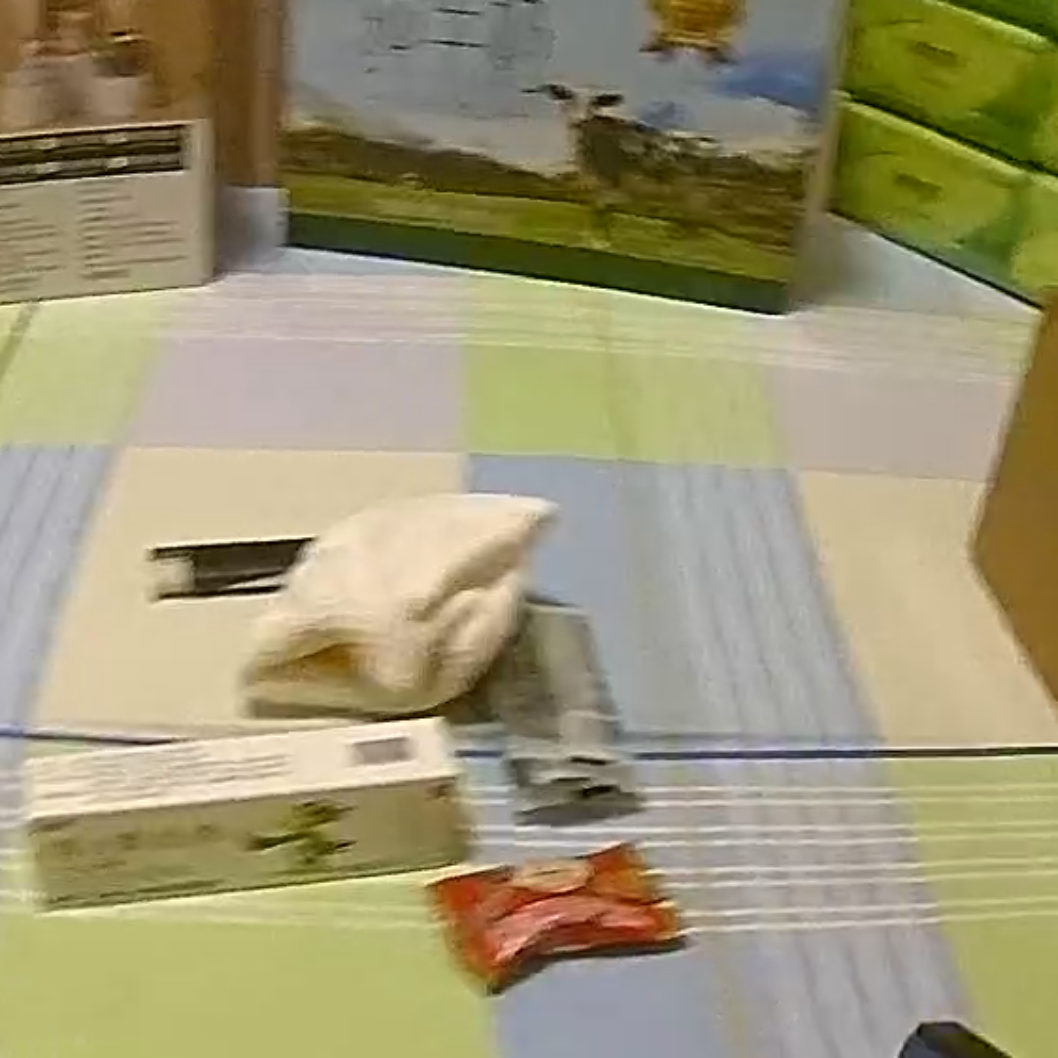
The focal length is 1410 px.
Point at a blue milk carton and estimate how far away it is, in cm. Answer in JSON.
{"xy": [562, 82], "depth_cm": 66.0}
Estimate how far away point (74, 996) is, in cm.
38.7
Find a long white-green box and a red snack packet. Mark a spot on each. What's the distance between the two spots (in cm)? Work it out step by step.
Long white-green box: pixel (242, 830), depth: about 40.8 cm
Red snack packet: pixel (557, 921), depth: about 40.2 cm
Gap across the image: about 9.5 cm
Depth gap = 40.8 - 40.2 = 0.6 cm
Straight-line distance = sqrt(gap across the image^2 + depth gap^2) = sqrt(9.5^2 + 0.6^2) = 9.5 cm
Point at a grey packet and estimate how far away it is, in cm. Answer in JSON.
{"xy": [572, 723], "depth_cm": 45.3}
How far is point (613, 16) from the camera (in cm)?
63.4
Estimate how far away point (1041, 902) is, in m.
0.439
